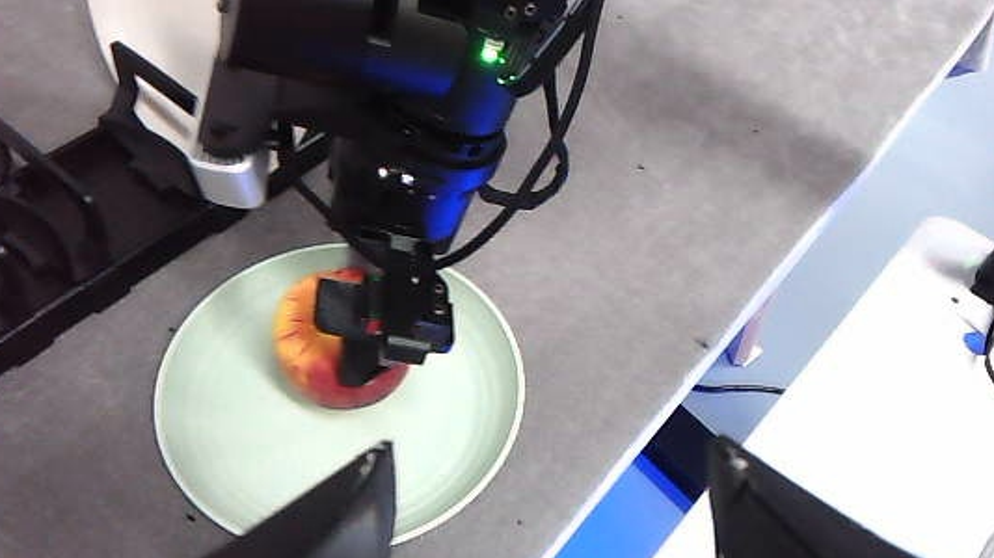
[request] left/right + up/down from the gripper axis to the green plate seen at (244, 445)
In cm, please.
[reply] left: 17.0, down: 16.9
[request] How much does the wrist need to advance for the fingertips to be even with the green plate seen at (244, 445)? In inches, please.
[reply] 11.6
